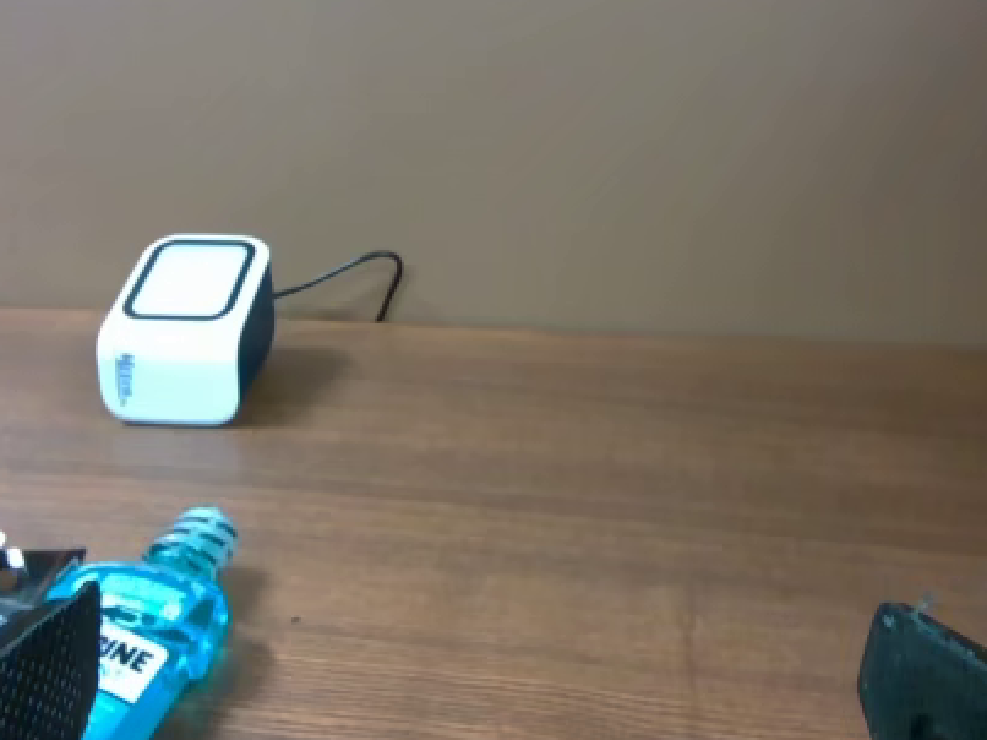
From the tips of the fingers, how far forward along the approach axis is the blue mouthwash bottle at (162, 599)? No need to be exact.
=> approx. 17 centimeters
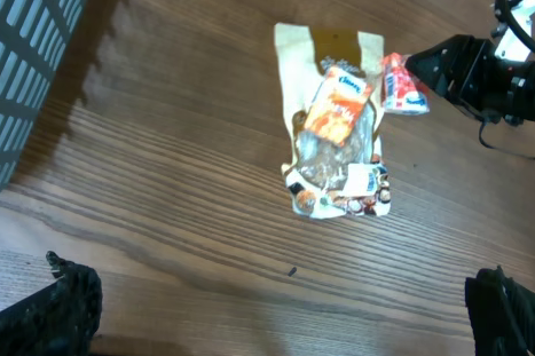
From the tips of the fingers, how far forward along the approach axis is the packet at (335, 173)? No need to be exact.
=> approx. 31 centimeters
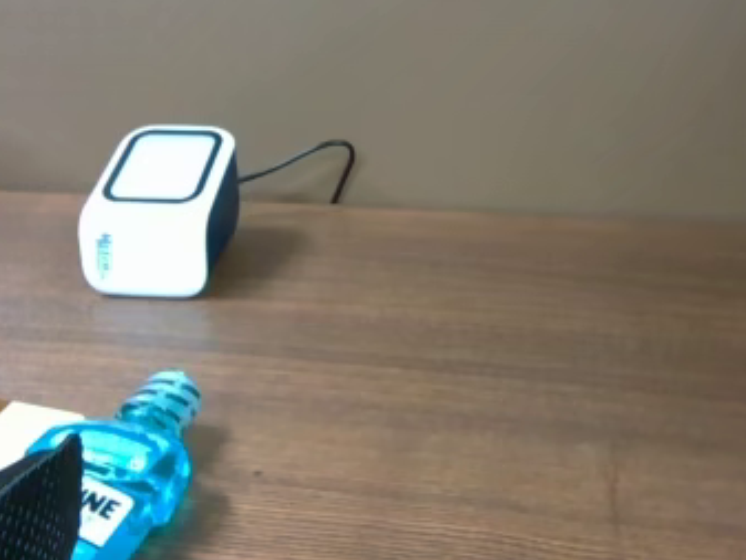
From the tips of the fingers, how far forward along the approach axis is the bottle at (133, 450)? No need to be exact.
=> approx. 17 centimeters
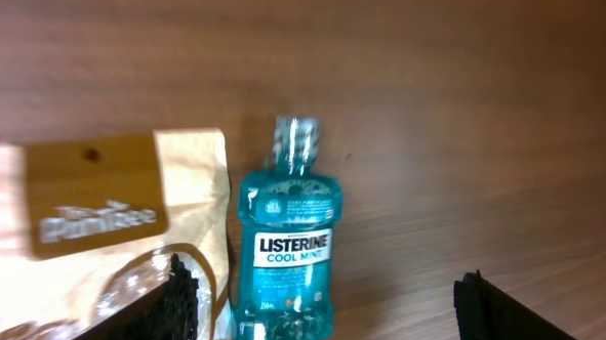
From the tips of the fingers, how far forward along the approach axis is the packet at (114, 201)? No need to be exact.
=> approx. 10 centimeters
